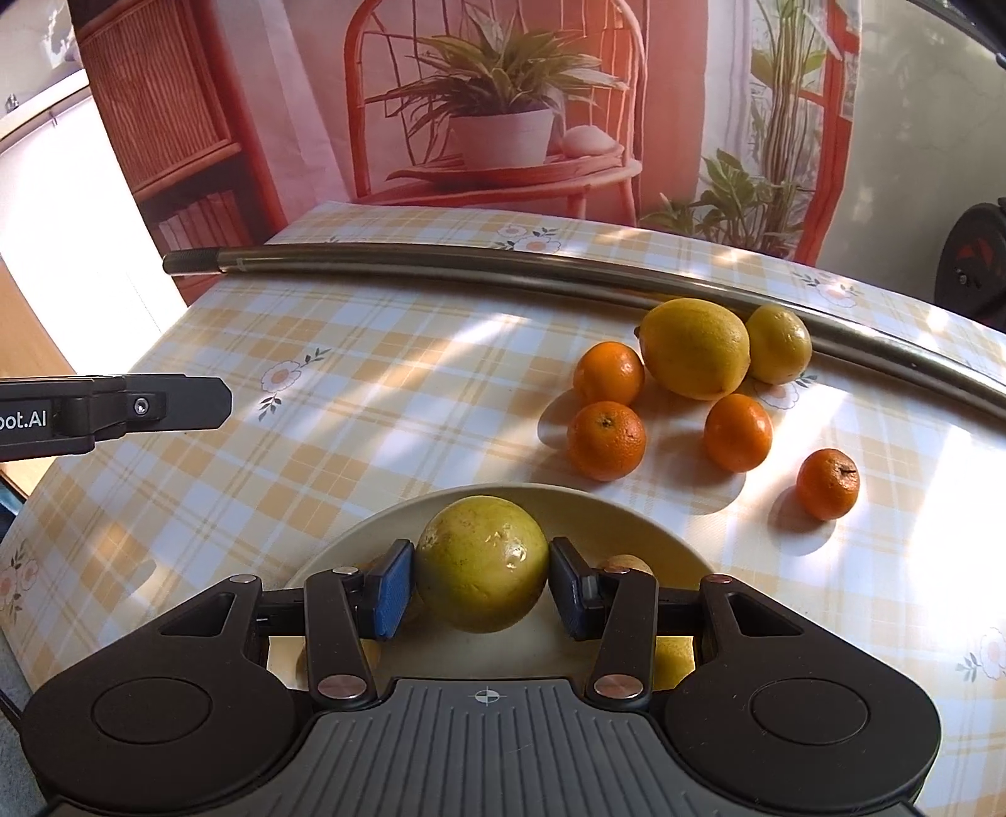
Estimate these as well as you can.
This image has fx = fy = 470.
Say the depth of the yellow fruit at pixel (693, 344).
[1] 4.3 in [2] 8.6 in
2
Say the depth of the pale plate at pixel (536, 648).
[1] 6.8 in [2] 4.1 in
1
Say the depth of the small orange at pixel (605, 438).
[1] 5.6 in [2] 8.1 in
2
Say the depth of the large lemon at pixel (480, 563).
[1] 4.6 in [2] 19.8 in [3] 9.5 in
1
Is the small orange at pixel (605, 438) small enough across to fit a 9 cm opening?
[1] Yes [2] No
1
